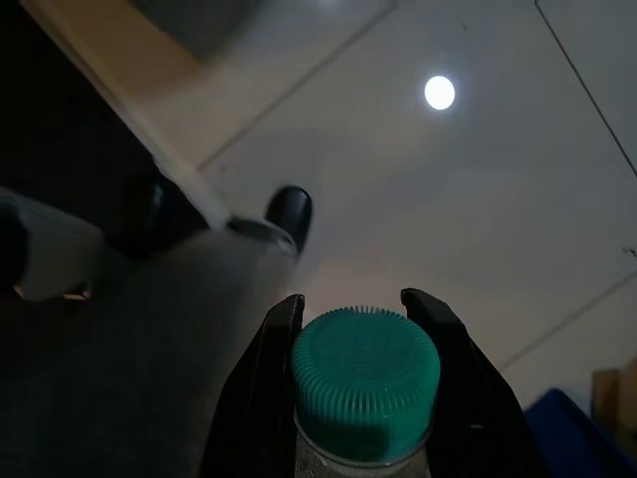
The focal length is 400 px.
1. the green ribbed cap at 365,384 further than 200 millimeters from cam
No
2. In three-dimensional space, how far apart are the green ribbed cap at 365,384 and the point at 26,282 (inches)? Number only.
16
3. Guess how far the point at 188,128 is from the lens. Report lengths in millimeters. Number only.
604
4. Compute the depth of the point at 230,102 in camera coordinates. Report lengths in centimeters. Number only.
60
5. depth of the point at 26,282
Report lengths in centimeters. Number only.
37
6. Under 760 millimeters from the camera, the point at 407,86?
Yes
